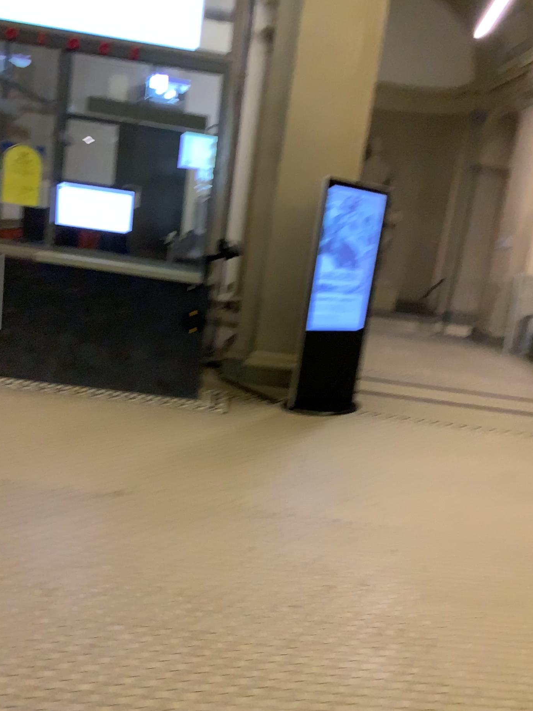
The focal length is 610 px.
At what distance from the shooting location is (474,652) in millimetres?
2185

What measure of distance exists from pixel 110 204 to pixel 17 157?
2.33 ft

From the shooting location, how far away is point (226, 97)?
438 cm

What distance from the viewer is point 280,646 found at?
2.07 m

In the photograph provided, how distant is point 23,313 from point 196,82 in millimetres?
2176

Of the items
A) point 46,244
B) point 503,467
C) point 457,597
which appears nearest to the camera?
point 457,597

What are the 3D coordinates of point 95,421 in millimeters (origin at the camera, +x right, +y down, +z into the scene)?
(-1085, 416, 3907)

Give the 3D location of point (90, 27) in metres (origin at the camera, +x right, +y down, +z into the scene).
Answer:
(-1.31, -2.43, 4.50)

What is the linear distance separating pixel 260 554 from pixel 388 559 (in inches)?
22.5

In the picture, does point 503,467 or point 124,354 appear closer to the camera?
point 503,467

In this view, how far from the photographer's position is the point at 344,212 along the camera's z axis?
462 cm

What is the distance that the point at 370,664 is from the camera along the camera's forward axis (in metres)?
2.06

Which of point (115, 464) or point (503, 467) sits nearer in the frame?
point (115, 464)

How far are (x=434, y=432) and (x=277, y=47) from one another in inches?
121

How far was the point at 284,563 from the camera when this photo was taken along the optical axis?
2587mm

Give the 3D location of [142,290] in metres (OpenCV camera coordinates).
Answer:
(-0.93, -0.49, 4.60)

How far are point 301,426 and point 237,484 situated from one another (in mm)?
1154

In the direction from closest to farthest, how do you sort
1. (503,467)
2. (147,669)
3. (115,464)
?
(147,669)
(115,464)
(503,467)

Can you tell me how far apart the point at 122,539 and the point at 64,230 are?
2822 millimetres

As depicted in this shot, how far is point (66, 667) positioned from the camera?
1863 mm

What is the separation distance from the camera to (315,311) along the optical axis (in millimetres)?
4809

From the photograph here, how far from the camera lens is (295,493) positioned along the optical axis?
10.8ft

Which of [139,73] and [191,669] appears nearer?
[191,669]
